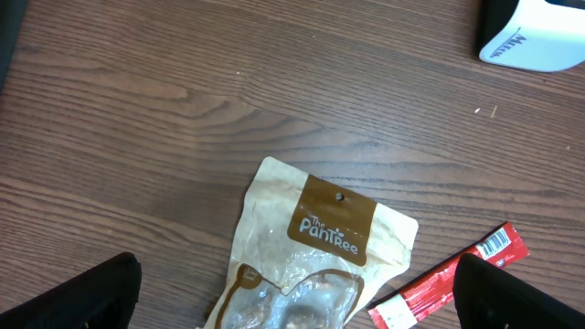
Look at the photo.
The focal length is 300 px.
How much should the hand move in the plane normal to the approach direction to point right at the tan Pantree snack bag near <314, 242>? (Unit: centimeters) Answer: You'd move 1.8 cm to the right and 9.3 cm down.
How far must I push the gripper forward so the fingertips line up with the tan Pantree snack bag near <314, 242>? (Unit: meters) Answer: Something like 0.121 m.
